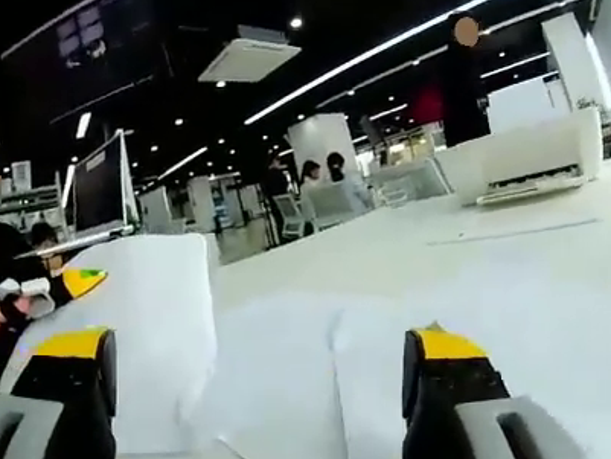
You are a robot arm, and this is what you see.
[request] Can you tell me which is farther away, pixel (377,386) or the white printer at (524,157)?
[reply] white printer at (524,157)
